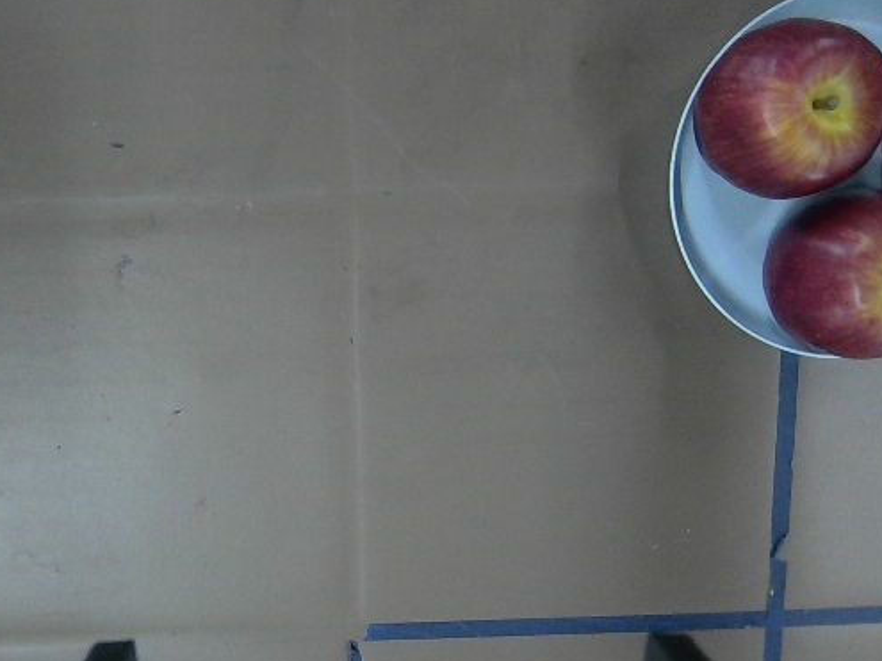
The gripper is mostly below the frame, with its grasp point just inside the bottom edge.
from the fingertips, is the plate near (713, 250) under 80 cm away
Yes.
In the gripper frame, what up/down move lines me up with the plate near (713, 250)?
Up by 8.6 cm.
